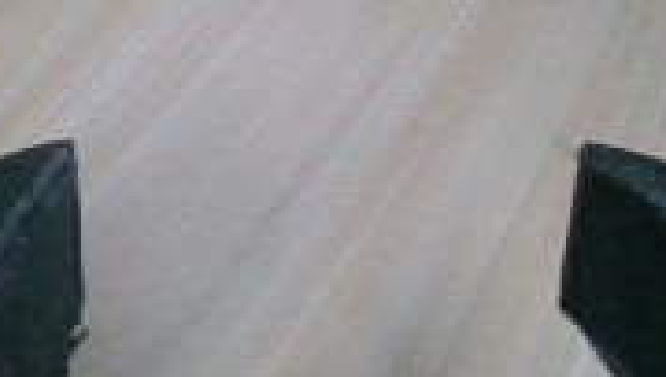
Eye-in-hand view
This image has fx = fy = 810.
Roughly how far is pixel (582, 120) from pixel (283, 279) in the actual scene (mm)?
It comes to 83 mm.
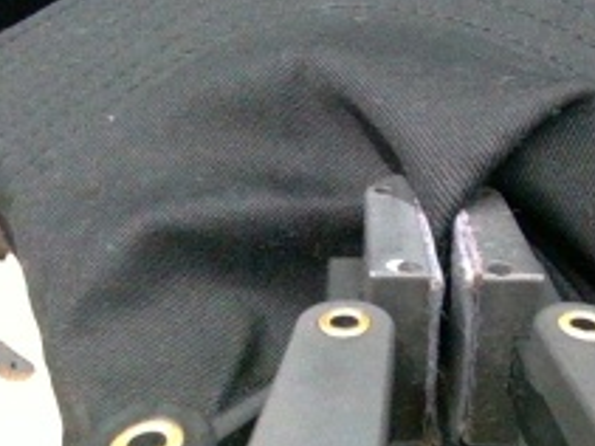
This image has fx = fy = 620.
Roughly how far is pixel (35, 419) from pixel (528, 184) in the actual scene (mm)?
It comes to 416 mm.
